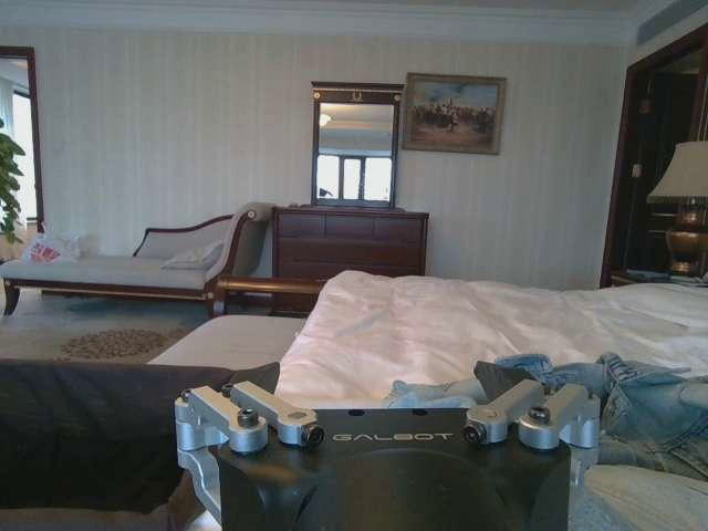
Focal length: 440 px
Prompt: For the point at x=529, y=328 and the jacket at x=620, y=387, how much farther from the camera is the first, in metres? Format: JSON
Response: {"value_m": 0.55}

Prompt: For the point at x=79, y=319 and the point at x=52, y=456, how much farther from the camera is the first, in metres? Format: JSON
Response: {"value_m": 2.54}

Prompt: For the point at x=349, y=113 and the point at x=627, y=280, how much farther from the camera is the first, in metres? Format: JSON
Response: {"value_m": 1.17}

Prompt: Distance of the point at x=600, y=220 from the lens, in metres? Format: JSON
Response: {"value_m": 3.66}

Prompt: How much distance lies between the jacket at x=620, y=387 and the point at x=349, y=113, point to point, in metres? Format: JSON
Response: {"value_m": 3.38}

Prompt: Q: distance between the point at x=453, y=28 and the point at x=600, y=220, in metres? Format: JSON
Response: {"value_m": 2.00}

